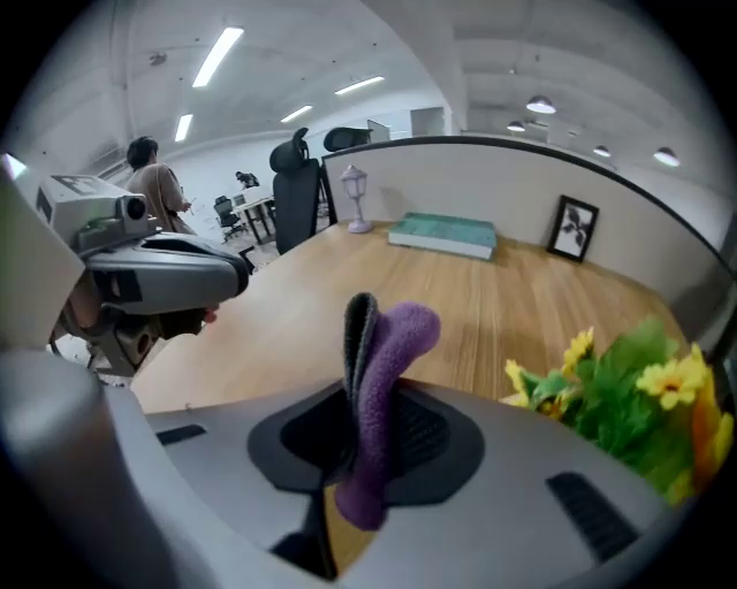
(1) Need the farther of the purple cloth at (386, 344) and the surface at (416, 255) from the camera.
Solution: surface at (416, 255)
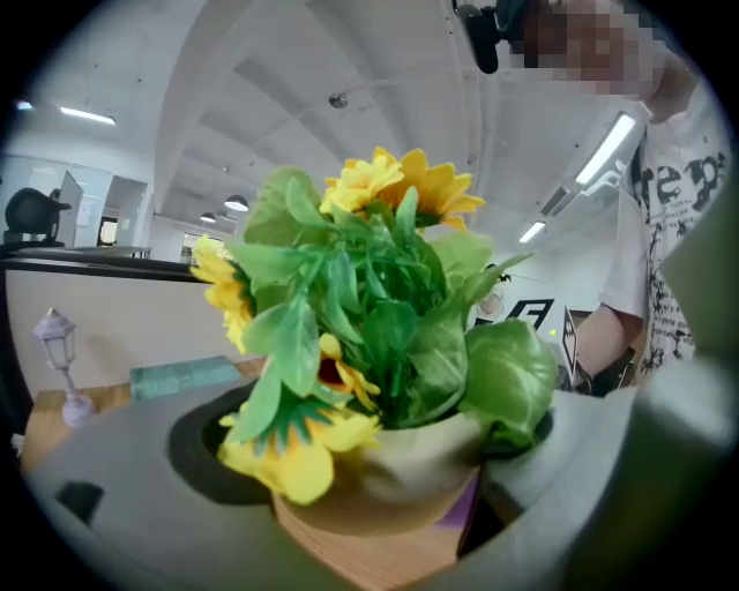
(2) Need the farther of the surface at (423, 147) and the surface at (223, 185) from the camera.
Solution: surface at (223, 185)
